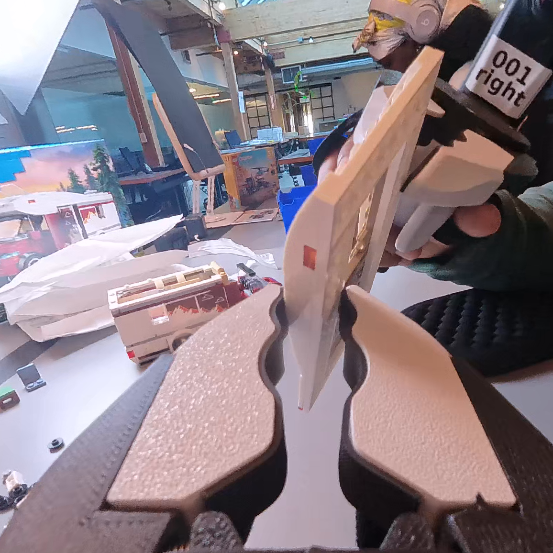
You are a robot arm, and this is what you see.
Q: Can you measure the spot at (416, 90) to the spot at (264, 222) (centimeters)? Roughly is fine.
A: The distance is about 110 centimeters.
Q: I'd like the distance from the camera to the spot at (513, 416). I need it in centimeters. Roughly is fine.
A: Roughly 7 centimeters.
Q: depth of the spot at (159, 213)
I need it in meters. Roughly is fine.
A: The camera is 4.10 meters from the spot at (159, 213).
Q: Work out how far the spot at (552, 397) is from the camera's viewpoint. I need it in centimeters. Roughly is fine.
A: It's about 26 centimeters away.
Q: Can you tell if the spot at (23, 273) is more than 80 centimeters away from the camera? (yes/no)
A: no
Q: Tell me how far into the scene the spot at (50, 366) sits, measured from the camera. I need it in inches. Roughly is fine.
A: Looks like 18 inches.
